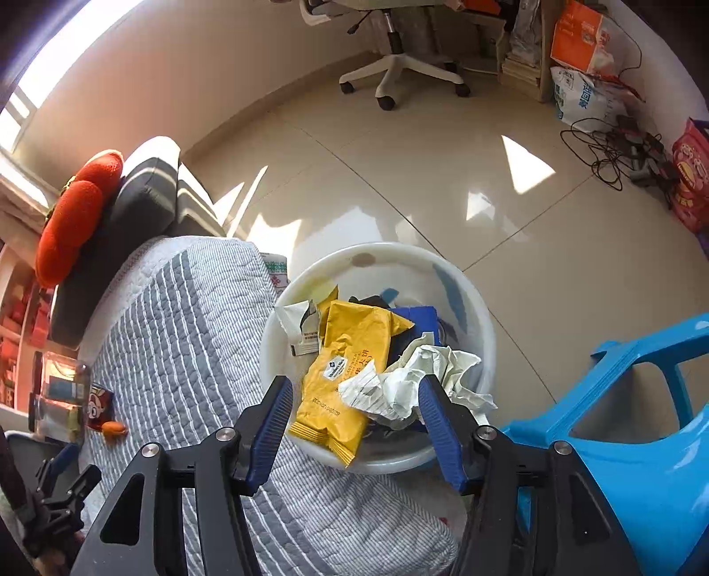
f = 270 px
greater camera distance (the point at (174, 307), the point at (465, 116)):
The point at (465, 116)
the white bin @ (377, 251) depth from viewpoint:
23.8cm
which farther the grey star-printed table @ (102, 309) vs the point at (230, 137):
Grey star-printed table not found
